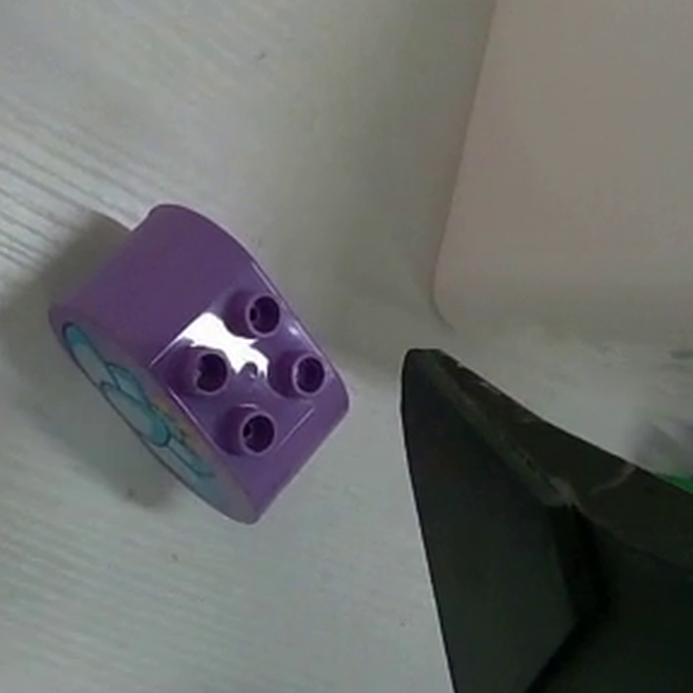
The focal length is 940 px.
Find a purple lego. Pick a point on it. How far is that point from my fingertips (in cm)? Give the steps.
Where the fingertips would meet: at (204, 368), depth ≈ 14.9 cm
Purple lego: at (179, 326), depth ≈ 17.4 cm
Forward = object depth - fingertip depth = 17.4 - 14.9 = 2.5 cm
Right of the fingertips ≈ -0.6 cm
Down from the fingertips ≈ -0.5 cm
Total distance = √(forward² + right² + down²) = √(2.5² + (-0.6)² + (-0.5)²) = 2.6 cm
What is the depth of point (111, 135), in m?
0.210
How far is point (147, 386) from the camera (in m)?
0.177
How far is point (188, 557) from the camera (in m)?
0.217
